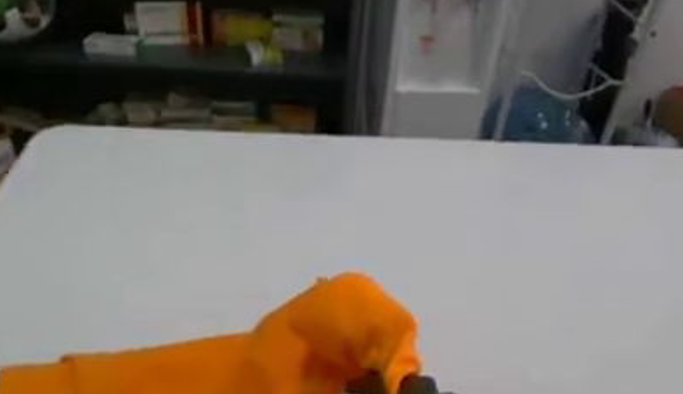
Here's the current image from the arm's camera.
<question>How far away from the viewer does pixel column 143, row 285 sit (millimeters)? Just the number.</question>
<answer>404</answer>
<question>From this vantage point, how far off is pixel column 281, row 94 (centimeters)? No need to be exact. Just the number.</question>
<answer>188</answer>
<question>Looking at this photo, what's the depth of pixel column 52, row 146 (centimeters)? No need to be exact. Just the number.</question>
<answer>55</answer>
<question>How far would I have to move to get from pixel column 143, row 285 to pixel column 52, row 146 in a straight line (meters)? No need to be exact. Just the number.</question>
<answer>0.22</answer>
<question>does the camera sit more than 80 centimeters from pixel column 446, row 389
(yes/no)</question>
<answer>No</answer>
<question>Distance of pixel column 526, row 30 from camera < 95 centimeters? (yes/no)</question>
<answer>No</answer>
